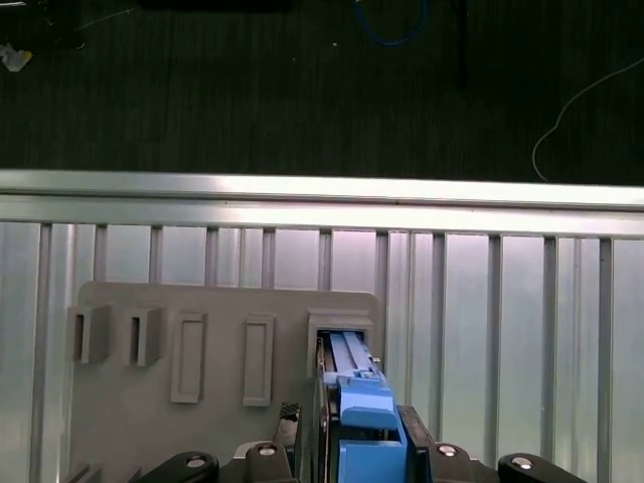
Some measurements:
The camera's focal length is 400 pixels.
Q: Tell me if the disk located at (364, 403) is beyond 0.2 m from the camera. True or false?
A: false
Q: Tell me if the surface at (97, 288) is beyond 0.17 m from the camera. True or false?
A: true
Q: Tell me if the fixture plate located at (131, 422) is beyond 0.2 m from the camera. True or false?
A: true
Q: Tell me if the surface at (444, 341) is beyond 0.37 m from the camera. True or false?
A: false
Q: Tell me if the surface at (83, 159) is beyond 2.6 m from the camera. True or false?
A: false
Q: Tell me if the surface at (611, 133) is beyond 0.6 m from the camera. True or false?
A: true
